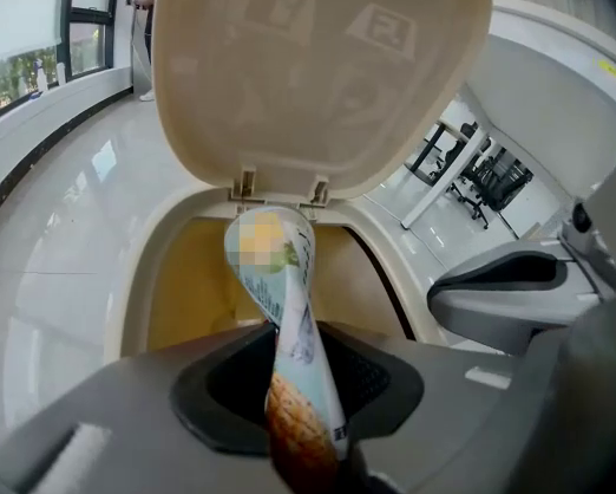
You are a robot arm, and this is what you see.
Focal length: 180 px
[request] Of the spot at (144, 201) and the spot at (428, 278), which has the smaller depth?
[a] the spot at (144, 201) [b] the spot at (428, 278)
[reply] [a] the spot at (144, 201)
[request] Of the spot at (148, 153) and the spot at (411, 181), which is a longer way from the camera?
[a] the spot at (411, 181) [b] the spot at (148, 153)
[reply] [a] the spot at (411, 181)
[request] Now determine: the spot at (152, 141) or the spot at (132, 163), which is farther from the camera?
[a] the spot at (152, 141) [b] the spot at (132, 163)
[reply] [a] the spot at (152, 141)
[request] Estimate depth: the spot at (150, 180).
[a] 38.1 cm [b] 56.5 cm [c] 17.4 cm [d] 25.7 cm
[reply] [b] 56.5 cm
